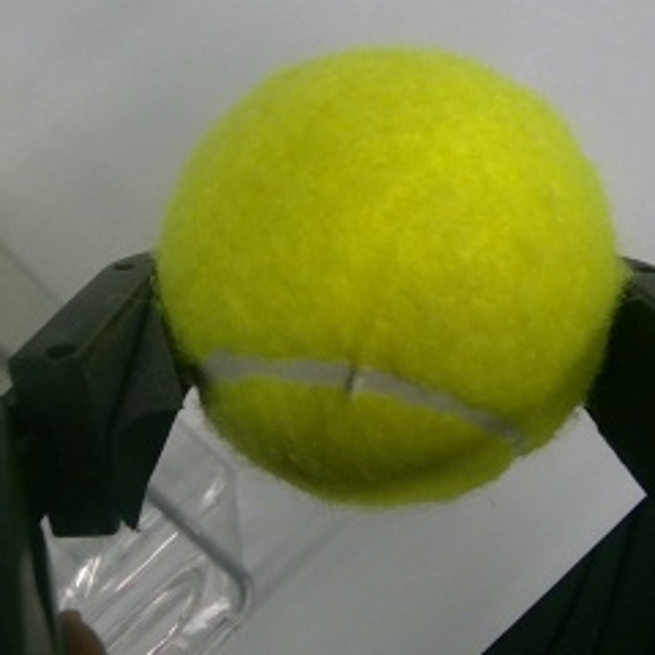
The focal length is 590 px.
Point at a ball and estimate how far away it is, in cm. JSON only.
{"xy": [386, 260], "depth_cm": 5.9}
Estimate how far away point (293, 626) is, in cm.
22.6
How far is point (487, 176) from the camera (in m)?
0.06
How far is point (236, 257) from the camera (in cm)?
6.5
